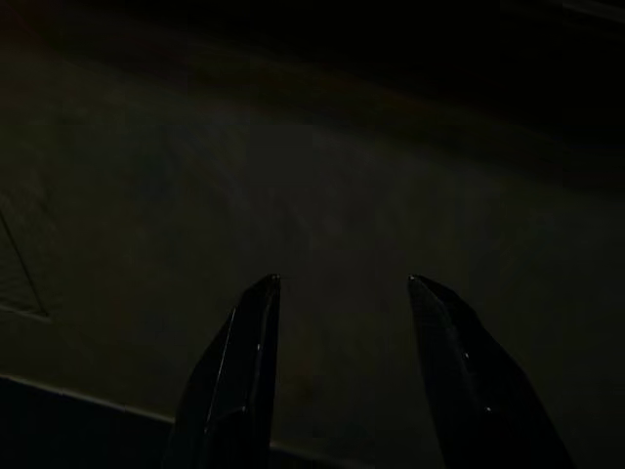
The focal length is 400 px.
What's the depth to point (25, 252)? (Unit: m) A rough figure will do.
0.46 m.

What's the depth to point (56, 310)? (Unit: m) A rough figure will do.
0.54 m.

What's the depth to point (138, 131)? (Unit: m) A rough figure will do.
0.33 m.

